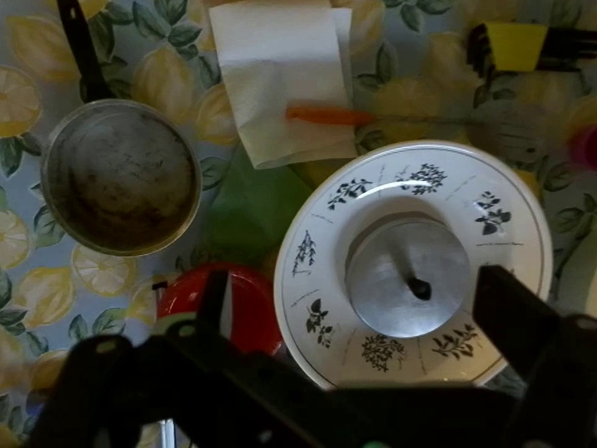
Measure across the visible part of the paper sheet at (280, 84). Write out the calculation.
Real size ≈ 14.2 cm
Endpoints: (226, 86), (351, 82)
Size in the image = √((351 - 226)² + (86 - 82)²) = 125 px
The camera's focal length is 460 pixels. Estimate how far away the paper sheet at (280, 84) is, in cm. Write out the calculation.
Depth = focal length × real size / size in the image = 460 × 14.2 / 125 = 52.3 cm
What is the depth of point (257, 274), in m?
0.54
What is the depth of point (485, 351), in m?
0.56
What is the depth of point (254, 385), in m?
0.09
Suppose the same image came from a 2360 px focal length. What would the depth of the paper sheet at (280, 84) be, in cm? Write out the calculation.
Depth = focal length × real size / size in the image = 2360 × 14.2 / 125 = 268.1 cm
